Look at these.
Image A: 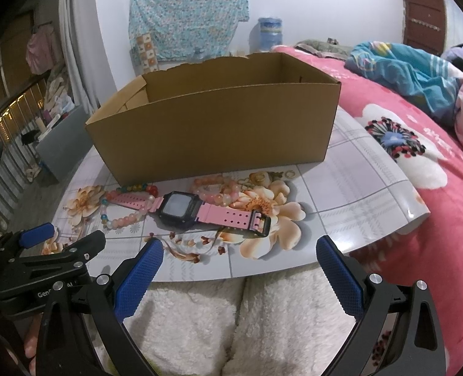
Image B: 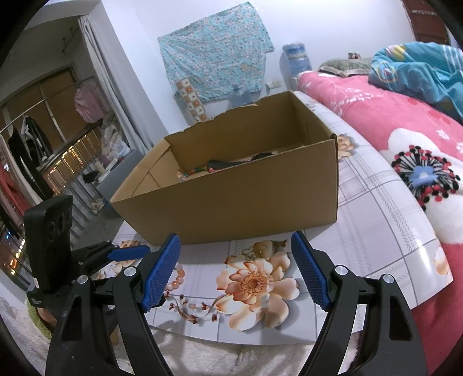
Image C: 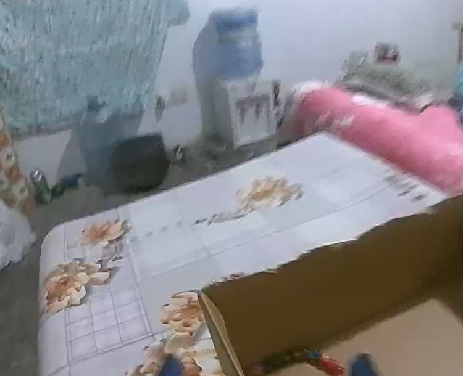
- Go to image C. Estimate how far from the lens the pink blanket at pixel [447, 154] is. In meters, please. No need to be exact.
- 0.57 meters
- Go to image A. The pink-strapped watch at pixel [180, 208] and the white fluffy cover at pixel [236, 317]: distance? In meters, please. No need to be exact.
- 0.15 meters
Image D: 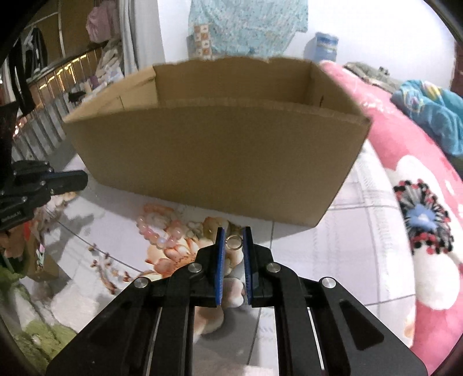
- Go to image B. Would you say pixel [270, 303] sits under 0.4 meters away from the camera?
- yes
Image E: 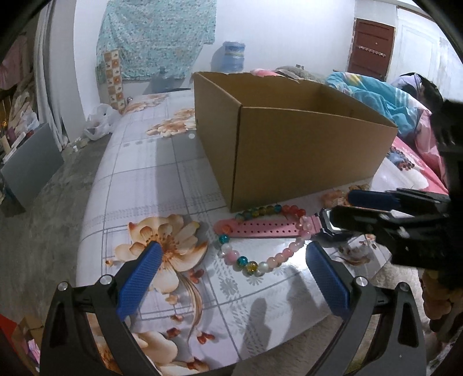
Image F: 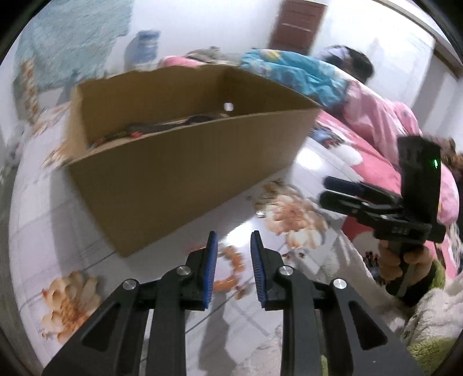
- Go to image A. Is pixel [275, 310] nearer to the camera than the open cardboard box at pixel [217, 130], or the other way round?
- pixel [275, 310]
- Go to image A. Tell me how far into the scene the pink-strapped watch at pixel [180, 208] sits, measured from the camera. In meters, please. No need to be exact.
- 0.20 meters
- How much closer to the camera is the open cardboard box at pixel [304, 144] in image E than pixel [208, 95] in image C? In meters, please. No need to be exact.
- 1.96 meters
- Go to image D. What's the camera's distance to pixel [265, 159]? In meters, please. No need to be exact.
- 0.11 meters
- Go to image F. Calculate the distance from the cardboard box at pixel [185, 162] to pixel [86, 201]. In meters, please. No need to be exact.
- 0.07 meters
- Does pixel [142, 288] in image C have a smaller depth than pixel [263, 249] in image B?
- no
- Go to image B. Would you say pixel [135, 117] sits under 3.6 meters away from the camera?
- yes
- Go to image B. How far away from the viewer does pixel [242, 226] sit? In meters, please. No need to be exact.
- 0.21 meters
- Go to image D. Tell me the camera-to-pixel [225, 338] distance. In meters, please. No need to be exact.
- 0.10 meters
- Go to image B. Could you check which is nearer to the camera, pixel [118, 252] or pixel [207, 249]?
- pixel [118, 252]
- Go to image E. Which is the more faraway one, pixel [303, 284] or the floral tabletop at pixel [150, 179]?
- the floral tabletop at pixel [150, 179]
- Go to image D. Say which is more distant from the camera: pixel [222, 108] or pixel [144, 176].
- pixel [144, 176]
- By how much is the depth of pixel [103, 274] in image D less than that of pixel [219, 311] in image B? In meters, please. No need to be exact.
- 0.04 meters
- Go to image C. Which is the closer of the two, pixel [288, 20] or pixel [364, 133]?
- pixel [364, 133]
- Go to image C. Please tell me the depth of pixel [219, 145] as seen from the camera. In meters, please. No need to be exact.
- 2.06 meters
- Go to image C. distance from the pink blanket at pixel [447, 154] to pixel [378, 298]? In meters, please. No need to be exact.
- 0.37 meters
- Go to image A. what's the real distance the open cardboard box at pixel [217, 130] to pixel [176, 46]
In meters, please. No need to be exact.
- 2.13 meters
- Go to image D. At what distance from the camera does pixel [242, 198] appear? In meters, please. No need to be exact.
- 0.15 meters
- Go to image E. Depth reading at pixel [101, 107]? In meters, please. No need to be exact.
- 1.23 meters
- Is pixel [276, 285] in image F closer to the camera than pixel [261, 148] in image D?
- yes
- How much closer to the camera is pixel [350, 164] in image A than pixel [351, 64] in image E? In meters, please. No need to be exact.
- 1.61 meters
